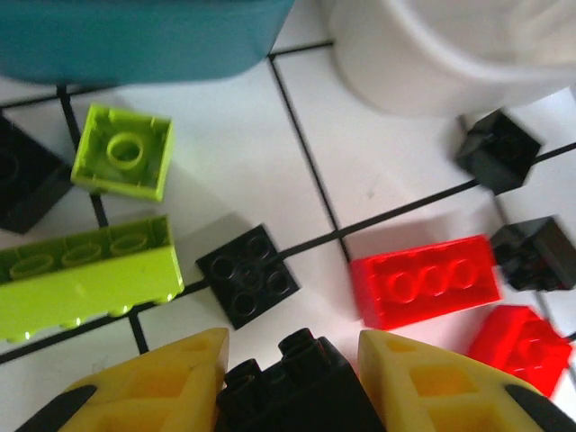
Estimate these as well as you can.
Input: How much more distant from the viewpoint is point <364, 243> than point <394, 301>?
Output: About 1 inch.
Input: How far does the black brick at <288, 391> lie from the point of view of this shot?
Output: About 3 inches.
Input: What distance is point <100, 322> from the camera at?
Output: About 6 inches.
Input: Has point <427, 303> got more than 10 inches of space between it and the camera? Yes or no?
Output: No.
Input: Which one is farther, camera-wise: point <166, 364> or point <204, 290>?
Output: Point <204, 290>.
Input: Find the distance between point <166, 364> and the black brick at <288, 391>.
Output: About 1 inch.
